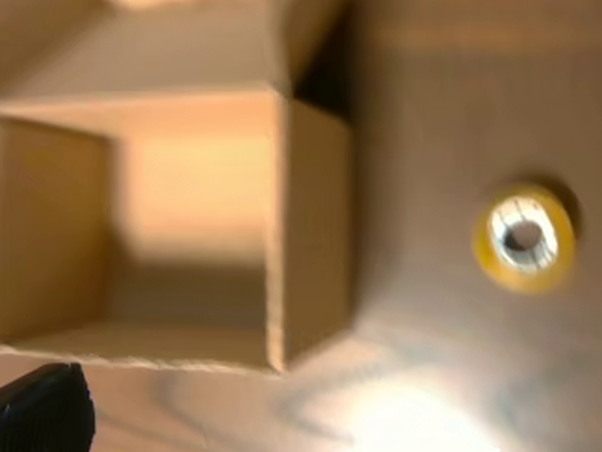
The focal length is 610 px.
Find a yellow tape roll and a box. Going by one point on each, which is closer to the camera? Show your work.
Yellow tape roll: pixel (523, 237), depth ≈ 35.1 cm
Box: pixel (164, 237), depth ≈ 42.3 cm
Depths: 35.1 < 42.3
Answer: yellow tape roll
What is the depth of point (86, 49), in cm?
39.9
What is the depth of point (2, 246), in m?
0.358
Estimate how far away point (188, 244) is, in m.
0.417
